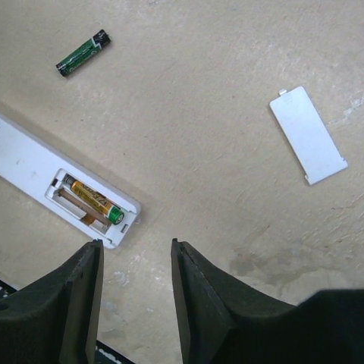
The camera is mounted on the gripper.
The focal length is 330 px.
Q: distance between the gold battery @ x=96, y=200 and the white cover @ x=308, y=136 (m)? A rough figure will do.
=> Around 0.15 metres.
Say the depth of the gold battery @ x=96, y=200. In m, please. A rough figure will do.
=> Maybe 0.22 metres.
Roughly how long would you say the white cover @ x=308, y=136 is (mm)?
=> It measures roughly 62 millimetres.
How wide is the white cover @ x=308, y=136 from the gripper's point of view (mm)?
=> Just about 25 millimetres.
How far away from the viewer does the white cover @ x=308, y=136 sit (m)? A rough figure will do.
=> 0.21 metres or so.
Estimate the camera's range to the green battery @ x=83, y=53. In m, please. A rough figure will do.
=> Its depth is about 0.23 metres.
